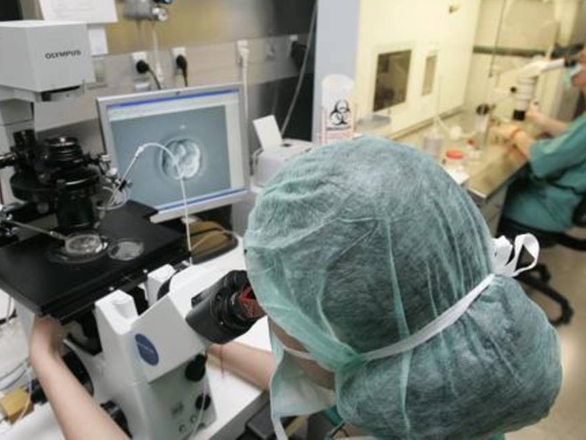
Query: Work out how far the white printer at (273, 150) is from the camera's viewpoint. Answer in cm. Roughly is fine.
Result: Roughly 148 centimetres.
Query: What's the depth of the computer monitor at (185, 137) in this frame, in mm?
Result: Roughly 1245 millimetres.
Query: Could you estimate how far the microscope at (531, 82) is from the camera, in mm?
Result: Roughly 2046 millimetres.
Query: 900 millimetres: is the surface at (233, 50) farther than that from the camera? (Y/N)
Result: Y.
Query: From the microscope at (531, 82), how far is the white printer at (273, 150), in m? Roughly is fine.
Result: Roughly 1.20 metres.
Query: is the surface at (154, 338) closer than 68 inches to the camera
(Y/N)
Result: Y.
